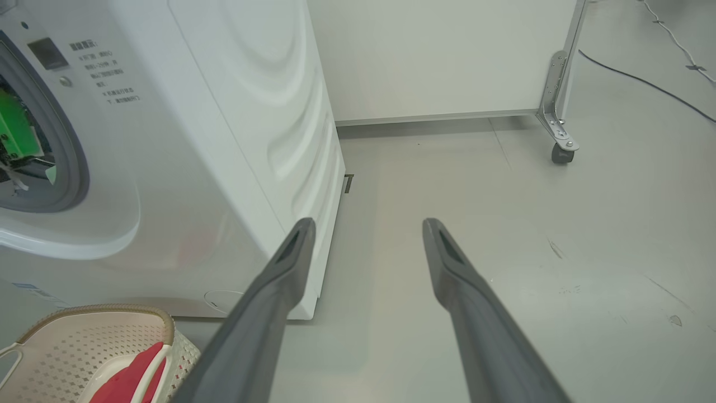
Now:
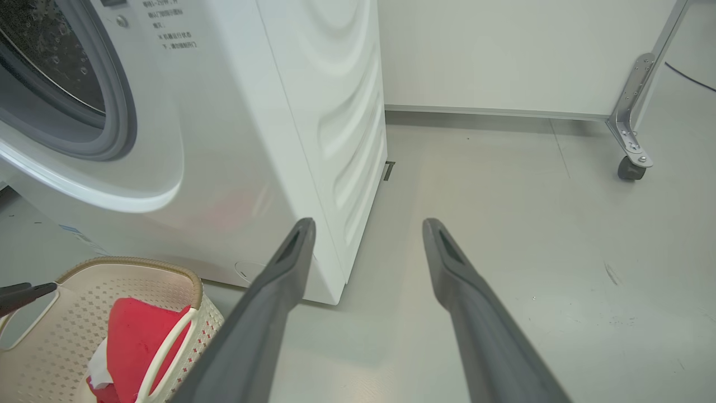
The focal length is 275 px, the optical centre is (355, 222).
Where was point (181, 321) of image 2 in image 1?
[156, 358]
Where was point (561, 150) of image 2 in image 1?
[501, 145]
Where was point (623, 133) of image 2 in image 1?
[551, 123]
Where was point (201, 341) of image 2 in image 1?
[179, 377]
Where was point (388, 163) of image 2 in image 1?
[347, 176]
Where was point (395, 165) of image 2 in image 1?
[354, 178]
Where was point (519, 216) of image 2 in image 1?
[471, 210]
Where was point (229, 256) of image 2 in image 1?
[197, 288]
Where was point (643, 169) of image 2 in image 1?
[572, 152]
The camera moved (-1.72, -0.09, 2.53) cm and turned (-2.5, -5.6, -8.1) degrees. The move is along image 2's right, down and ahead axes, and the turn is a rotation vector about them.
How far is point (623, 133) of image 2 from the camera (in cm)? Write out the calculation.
Match in image 1: (551, 123)
Lens distortion: too large to triangulate
Depth by eye ≈ 64.3 cm
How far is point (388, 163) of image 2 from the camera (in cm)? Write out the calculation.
Match in image 1: (347, 176)
Lens distortion: small
Corrected for the turn = (347, 176) rotated by (2.5, 5.6, 8.1) degrees = (381, 165)
Parallax in x = 381 − 388 = -7 px, too small to triangulate
Depth by eye ≈ 76.6 cm
